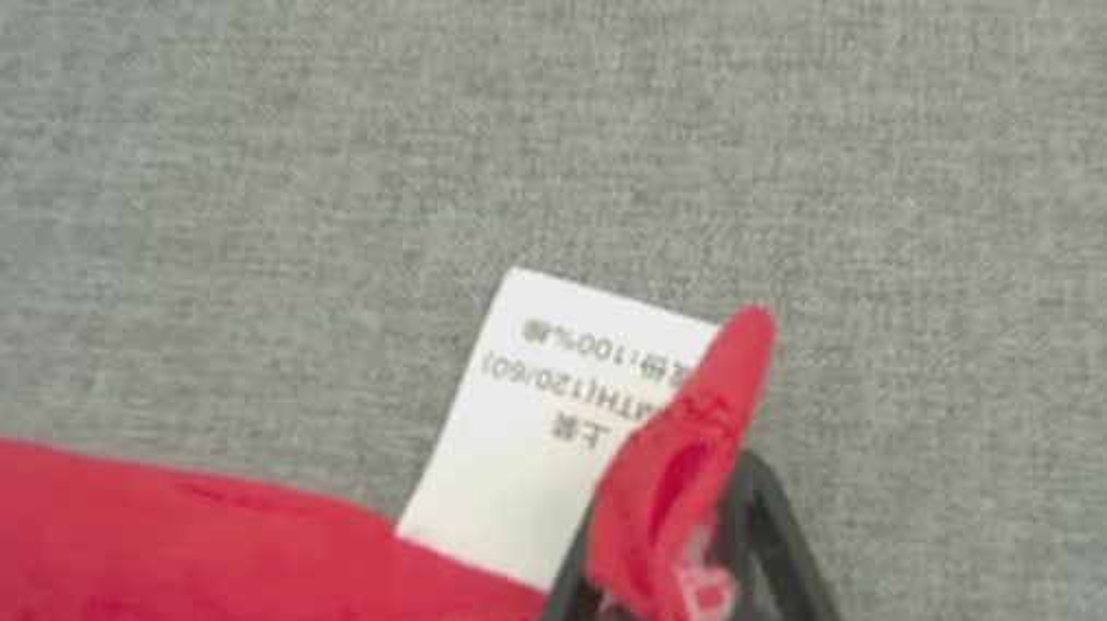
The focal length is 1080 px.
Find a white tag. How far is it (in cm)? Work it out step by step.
Pixel: (585, 355)
Edge pixels: (495, 571), (612, 295)
Span in the image = √((612 − 495)² + (571 − 295)²) = 300 px
Actual span ≈ 3.1 cm
Distance = focal length × actual span ÷ span in the image = 1080 × 3.1 ÷ 300 = 11.2 cm
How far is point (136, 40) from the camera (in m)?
0.14
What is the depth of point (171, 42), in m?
0.13
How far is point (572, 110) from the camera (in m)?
0.13
